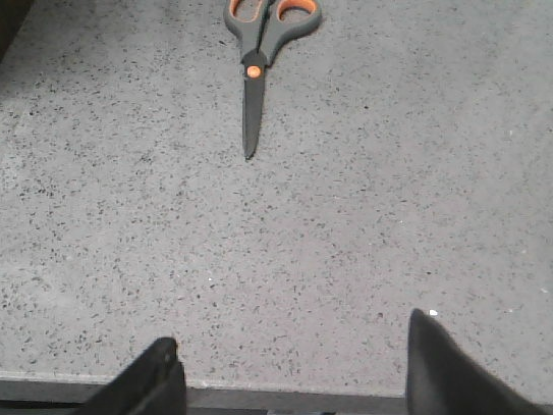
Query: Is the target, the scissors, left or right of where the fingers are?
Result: left
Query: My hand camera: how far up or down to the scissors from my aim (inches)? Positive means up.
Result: 3.0
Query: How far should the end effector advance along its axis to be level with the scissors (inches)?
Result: 13.2
